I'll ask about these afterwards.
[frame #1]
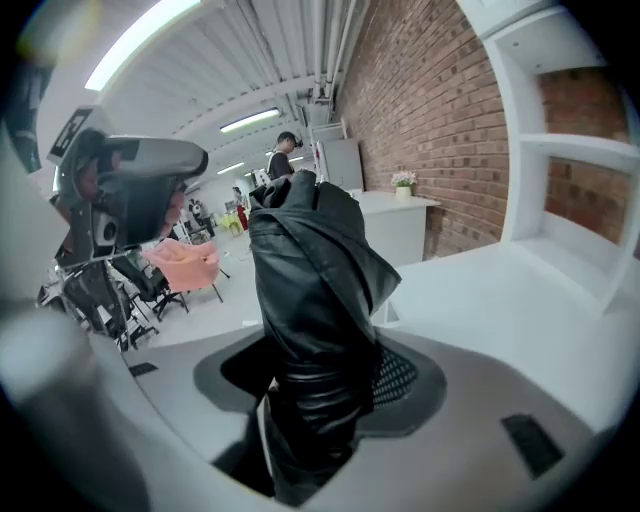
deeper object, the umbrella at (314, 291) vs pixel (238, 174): pixel (238, 174)
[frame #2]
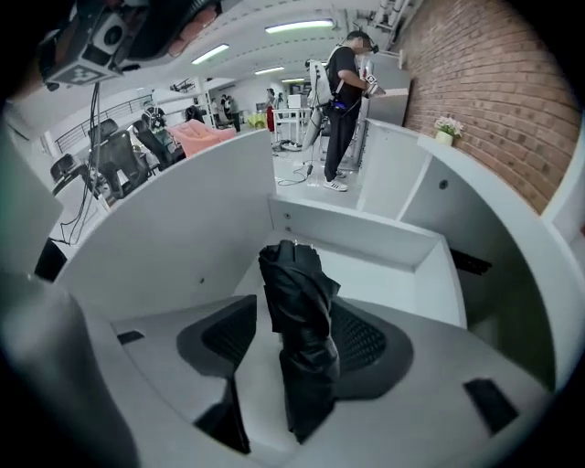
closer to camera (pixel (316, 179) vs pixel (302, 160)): pixel (316, 179)
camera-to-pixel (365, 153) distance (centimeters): 128.7
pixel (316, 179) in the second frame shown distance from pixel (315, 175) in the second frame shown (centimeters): 13.2
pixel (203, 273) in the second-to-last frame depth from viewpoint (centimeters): 130.6
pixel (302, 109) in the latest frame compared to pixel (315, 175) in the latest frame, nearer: pixel (315, 175) in the latest frame
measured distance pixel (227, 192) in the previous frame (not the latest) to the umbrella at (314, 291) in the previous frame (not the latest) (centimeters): 572.8
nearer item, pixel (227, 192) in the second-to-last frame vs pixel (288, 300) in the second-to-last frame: pixel (288, 300) in the second-to-last frame
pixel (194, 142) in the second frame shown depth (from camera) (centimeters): 108.1
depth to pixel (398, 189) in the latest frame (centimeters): 64.6
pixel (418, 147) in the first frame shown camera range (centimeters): 79.9
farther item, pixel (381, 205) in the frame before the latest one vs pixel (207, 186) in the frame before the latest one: pixel (207, 186) in the frame before the latest one
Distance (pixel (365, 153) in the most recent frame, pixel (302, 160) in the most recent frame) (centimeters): 106.0
